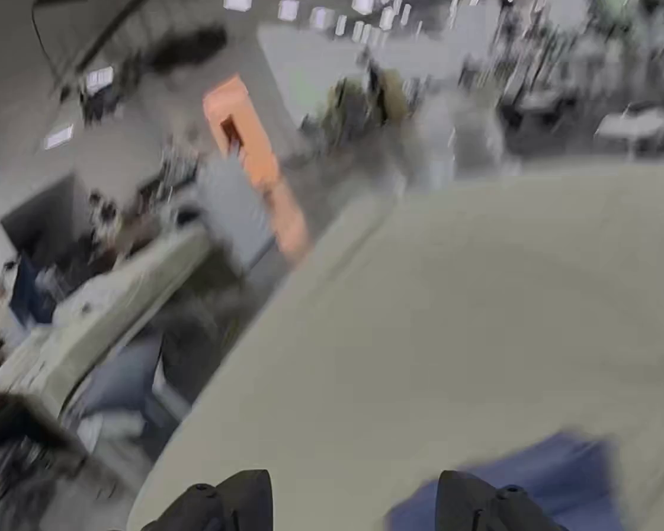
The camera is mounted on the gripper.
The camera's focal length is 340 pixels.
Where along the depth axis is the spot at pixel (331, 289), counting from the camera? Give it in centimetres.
That's 74.6cm.
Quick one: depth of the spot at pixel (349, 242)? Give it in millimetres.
The spot at pixel (349, 242) sits about 936mm away.
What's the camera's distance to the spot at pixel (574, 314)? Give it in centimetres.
Maybe 38.9cm.
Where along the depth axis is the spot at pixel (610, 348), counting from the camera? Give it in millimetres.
That's 314mm.
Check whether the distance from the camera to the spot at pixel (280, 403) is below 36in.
yes
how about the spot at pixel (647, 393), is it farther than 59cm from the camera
no
